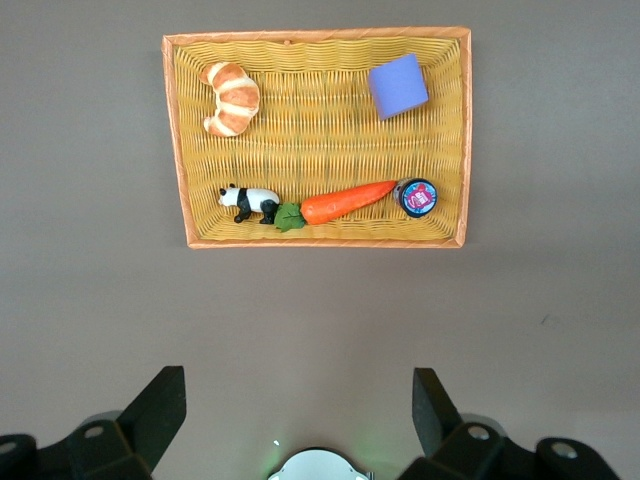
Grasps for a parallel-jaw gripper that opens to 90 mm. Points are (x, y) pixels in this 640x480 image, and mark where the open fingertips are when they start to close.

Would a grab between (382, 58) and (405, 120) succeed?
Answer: Yes

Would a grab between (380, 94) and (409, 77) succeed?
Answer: No

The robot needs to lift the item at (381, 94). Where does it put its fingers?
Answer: [[366, 100], [425, 77]]

